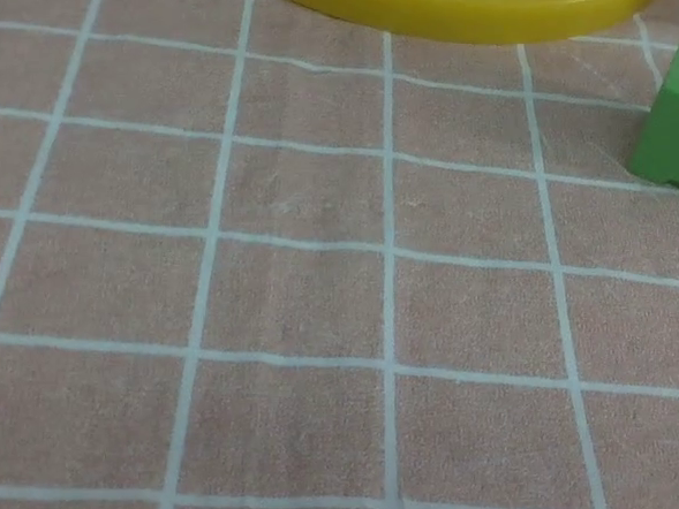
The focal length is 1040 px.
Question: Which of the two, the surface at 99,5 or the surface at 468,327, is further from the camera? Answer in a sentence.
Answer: The farther one is the surface at 99,5.

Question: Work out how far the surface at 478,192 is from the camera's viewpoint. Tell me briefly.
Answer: 29.8 cm or so.

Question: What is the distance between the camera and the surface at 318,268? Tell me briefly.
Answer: Depth: 26.9 cm.

